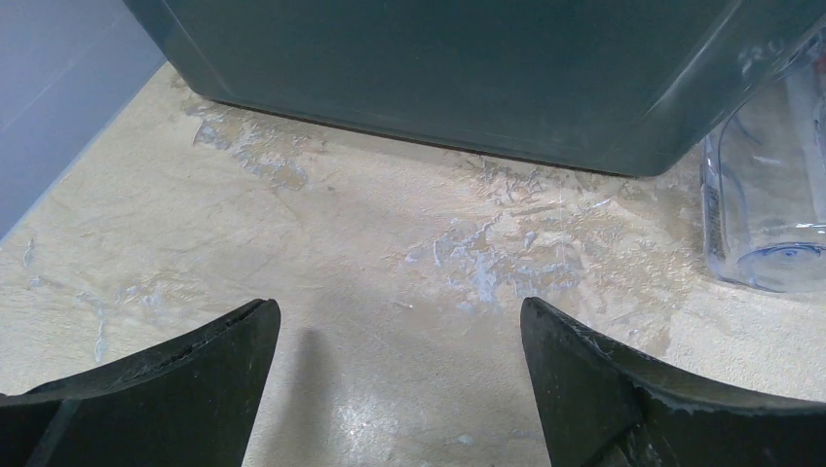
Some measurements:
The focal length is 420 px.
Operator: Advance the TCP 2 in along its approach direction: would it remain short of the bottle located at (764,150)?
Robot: Yes.
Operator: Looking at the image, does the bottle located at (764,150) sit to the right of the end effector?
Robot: Yes.
